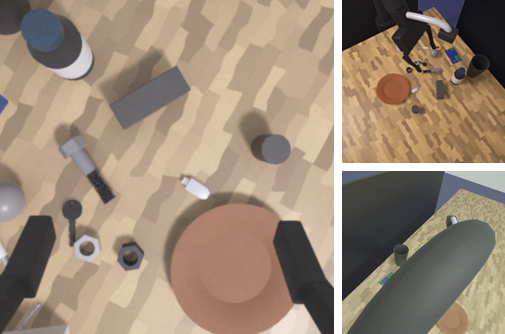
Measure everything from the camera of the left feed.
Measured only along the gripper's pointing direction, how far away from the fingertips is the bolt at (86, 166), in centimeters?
18.4cm
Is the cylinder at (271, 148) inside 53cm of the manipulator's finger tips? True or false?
True
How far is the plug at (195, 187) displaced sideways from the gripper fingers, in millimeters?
33mm right
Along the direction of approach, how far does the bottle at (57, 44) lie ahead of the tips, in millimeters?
168mm
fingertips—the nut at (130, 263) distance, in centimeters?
25.5cm
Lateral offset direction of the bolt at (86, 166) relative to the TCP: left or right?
Left
